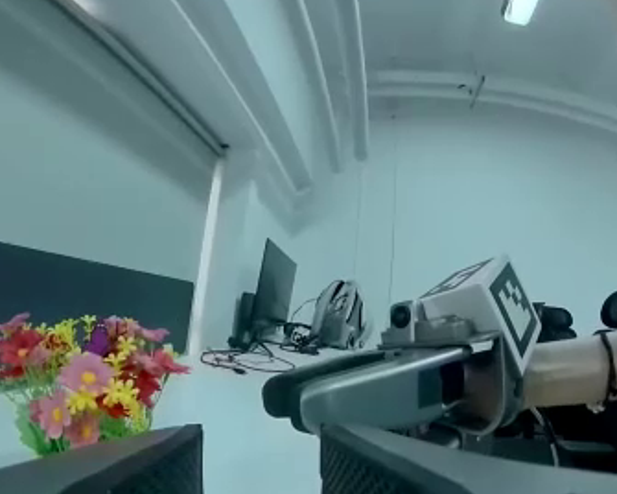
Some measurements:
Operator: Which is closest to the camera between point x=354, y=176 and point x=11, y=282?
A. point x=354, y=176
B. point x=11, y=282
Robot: B
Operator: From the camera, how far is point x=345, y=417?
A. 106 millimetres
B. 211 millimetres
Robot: A
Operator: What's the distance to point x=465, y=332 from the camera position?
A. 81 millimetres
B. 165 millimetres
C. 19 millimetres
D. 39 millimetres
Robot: B
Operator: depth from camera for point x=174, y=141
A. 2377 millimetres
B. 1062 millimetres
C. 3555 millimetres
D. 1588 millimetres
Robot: B
